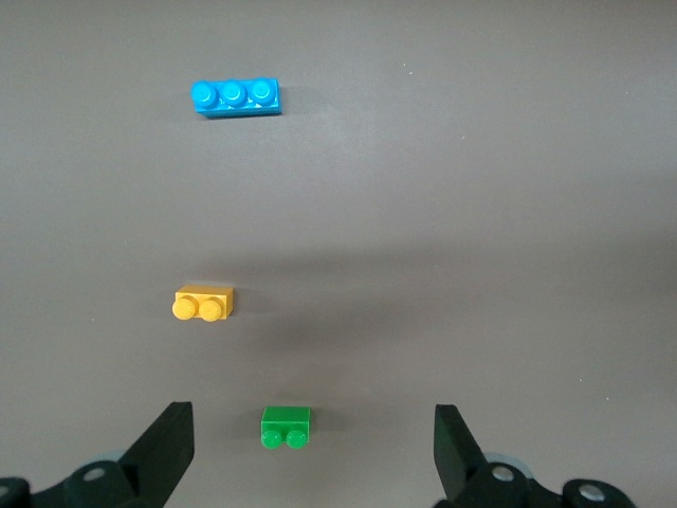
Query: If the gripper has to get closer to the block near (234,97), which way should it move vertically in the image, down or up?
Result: up
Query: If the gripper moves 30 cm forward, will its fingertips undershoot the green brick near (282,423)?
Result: yes
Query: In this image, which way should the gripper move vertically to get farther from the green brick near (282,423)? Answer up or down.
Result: up
